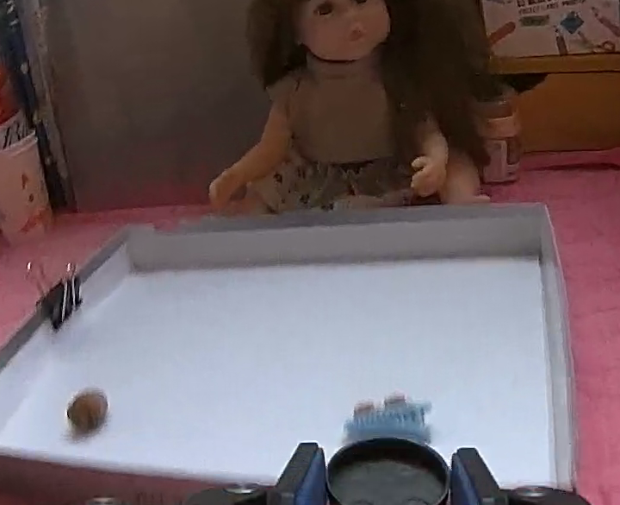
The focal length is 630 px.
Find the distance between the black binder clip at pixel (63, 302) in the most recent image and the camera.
39.0 cm
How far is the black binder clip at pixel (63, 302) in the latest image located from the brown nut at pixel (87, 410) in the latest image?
10.3 cm
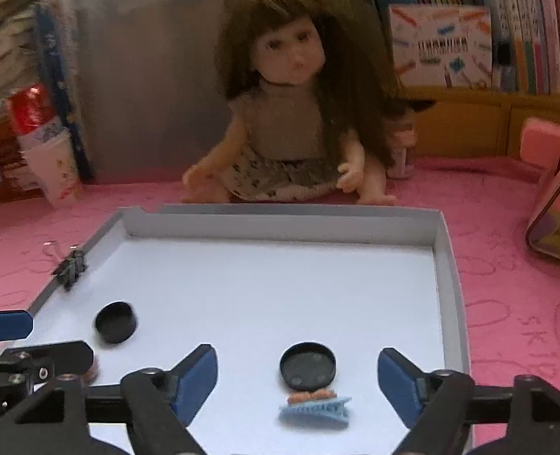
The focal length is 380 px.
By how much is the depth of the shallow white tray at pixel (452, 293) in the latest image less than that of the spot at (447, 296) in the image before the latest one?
14.1 cm
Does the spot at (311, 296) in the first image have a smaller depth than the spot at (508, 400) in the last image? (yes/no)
no
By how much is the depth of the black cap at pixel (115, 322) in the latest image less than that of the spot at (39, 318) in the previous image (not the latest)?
11.8 cm
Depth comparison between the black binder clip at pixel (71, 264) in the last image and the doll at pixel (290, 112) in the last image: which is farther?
the doll
